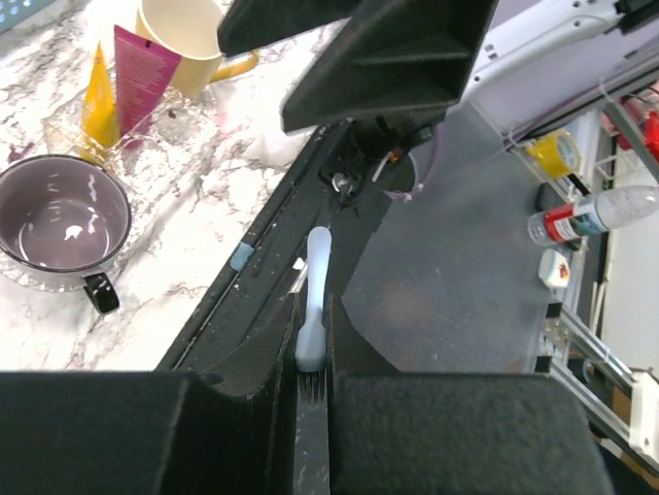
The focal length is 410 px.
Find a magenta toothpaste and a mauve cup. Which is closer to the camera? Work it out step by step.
Magenta toothpaste: pixel (145, 66), depth ≈ 29.9 cm
Mauve cup: pixel (65, 211), depth ≈ 35.7 cm
Compare the depths: 29.9 < 35.7
Answer: magenta toothpaste
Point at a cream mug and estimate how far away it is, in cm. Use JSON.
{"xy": [179, 25], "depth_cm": 40.3}
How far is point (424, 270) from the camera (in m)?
0.596
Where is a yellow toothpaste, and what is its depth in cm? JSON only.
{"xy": [99, 112], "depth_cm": 28.8}
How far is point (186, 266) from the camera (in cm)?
41.7
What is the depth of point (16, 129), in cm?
36.3
